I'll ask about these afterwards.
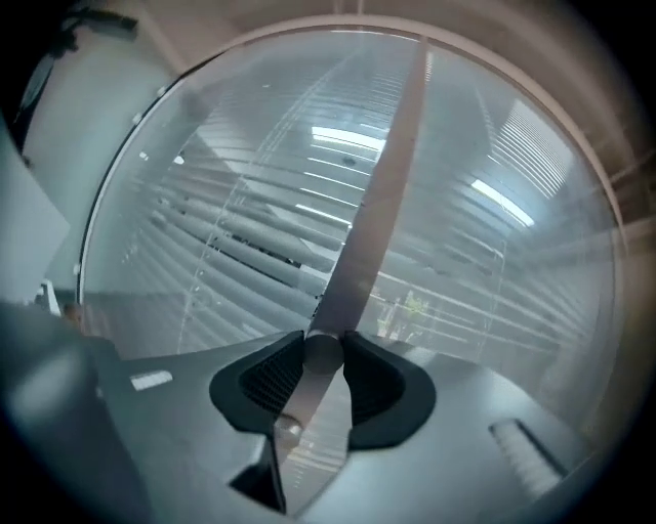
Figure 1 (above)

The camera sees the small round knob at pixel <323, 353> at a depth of 9.7 centimeters.
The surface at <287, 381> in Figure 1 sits 8.0 centimeters from the camera.
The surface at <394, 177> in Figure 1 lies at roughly 12.6 centimeters from the camera.
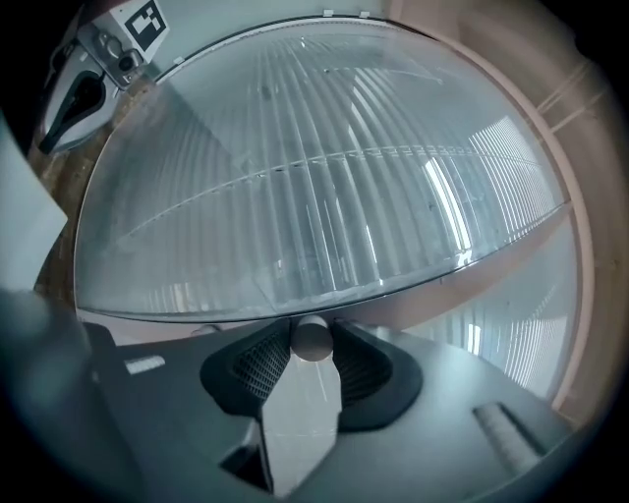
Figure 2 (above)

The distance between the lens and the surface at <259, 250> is 15.3 centimeters.
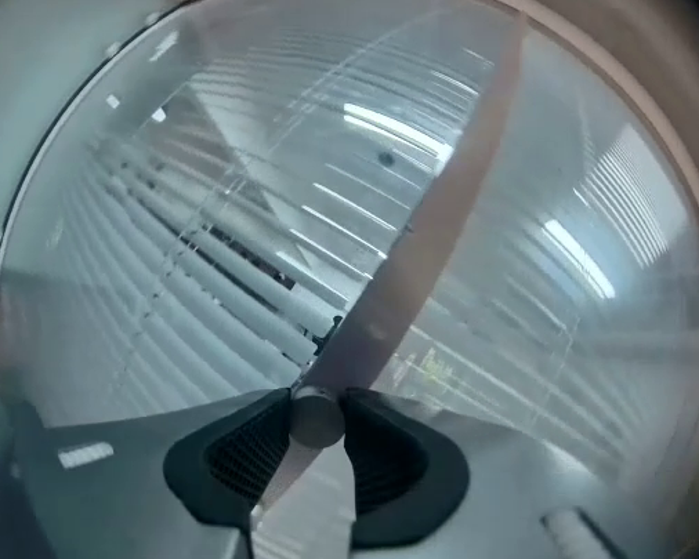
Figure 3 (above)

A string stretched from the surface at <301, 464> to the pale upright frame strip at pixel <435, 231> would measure 17.1 centimeters.
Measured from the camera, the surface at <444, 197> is 13.1 centimeters away.
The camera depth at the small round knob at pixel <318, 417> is 9.8 centimeters.
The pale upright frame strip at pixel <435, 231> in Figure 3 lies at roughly 12.6 centimeters from the camera.
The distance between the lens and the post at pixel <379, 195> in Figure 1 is 12.4 centimeters.
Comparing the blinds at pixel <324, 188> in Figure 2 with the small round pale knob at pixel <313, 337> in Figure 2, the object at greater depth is the blinds.
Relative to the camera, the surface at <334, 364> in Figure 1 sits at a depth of 9.6 centimeters.
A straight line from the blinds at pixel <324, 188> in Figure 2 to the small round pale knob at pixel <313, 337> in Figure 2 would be 14.6 centimeters long.
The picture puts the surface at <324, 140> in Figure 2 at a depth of 16.7 centimeters.
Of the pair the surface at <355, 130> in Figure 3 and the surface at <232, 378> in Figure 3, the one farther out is the surface at <355, 130> in Figure 3.
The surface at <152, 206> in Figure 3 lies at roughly 16.2 centimeters from the camera.
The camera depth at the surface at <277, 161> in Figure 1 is 17.8 centimeters.
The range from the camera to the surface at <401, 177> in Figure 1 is 12.6 centimeters.
